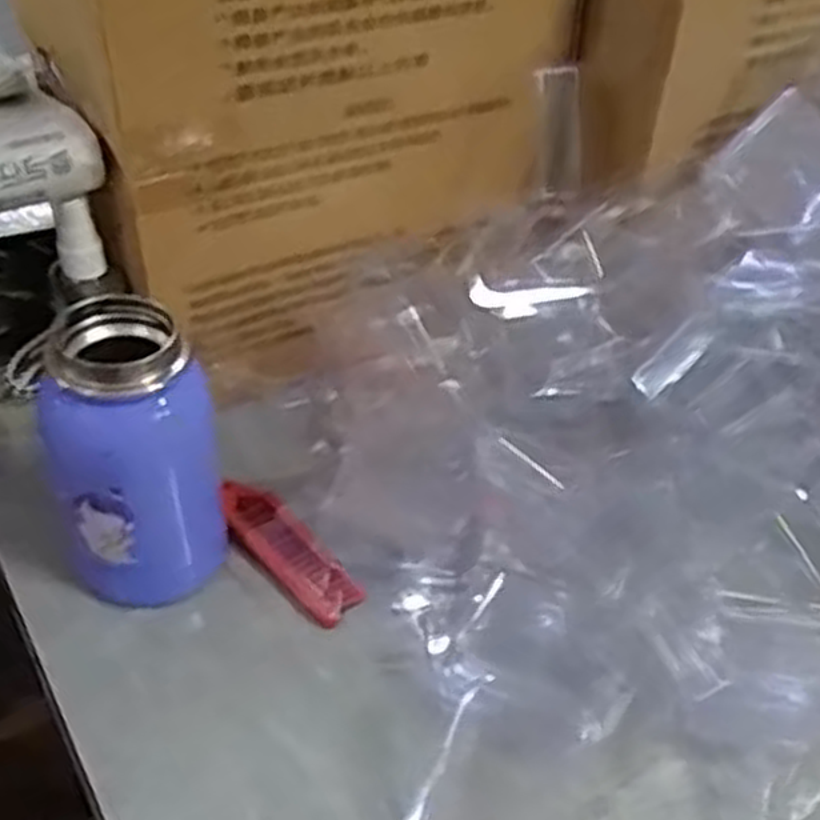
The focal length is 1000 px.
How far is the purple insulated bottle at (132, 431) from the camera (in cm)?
46.6
